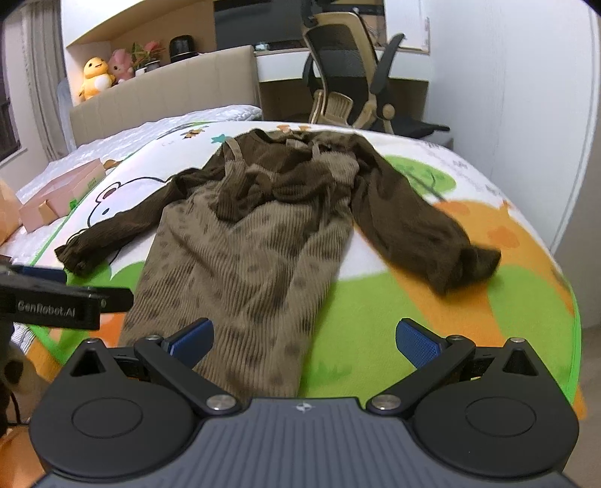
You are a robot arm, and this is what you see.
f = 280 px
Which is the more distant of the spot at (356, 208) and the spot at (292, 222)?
The spot at (356, 208)
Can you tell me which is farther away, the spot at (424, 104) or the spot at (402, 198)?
The spot at (424, 104)
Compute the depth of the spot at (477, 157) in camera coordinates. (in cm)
Around 81.3 cm
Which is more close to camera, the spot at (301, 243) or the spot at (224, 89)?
The spot at (301, 243)
